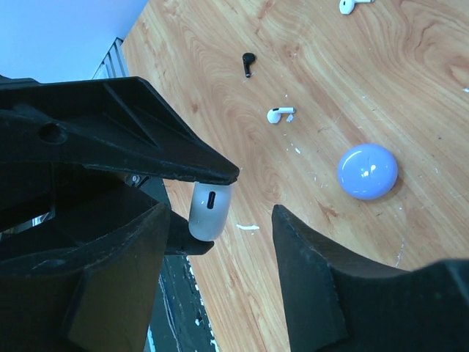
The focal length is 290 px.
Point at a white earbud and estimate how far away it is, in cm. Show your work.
Position in the image: (274, 114)
Endpoints: (268, 119), (288, 107)
Apparent size = sqrt((288 - 268)^2 + (119 - 107)^2) = 23 px
True size ≈ 2.7 cm
Depth = focal length * true size / apparent size = 290 * 2.7 / 23 = 34.0 cm
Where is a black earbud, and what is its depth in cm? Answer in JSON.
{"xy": [248, 58], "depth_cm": 37.5}
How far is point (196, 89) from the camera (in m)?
0.450
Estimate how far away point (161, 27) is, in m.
0.556
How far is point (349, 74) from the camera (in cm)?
28.8
